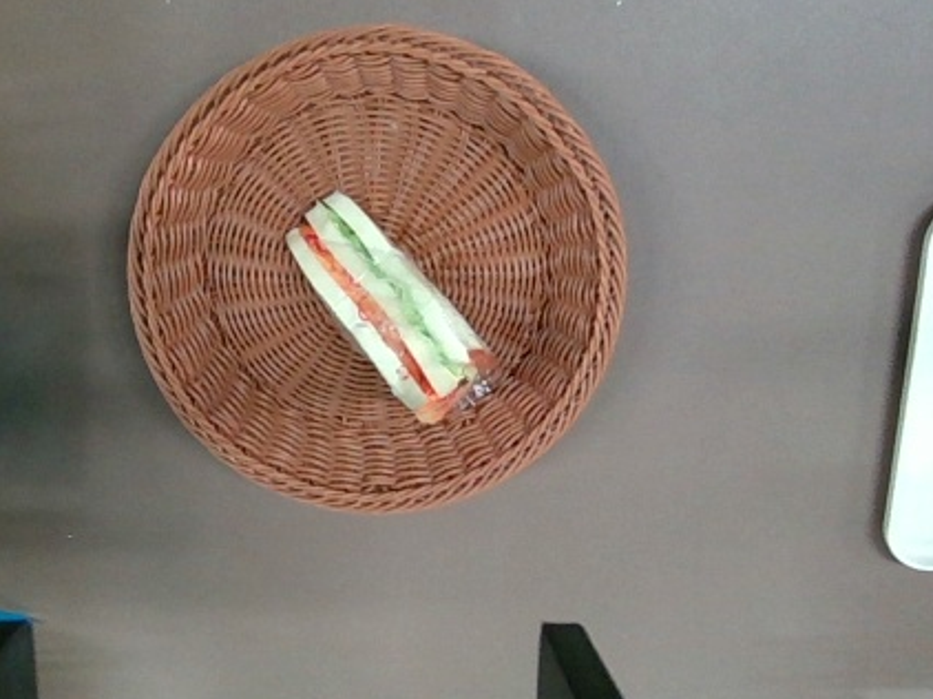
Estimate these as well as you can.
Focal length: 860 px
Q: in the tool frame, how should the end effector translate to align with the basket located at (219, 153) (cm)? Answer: Left: 6.7 centimetres, up: 11.6 centimetres
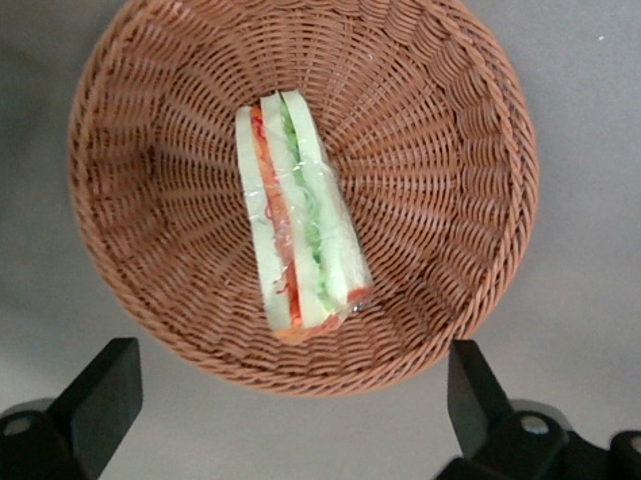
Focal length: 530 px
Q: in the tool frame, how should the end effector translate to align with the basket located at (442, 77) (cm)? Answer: Right: 7.9 centimetres, up: 8.7 centimetres
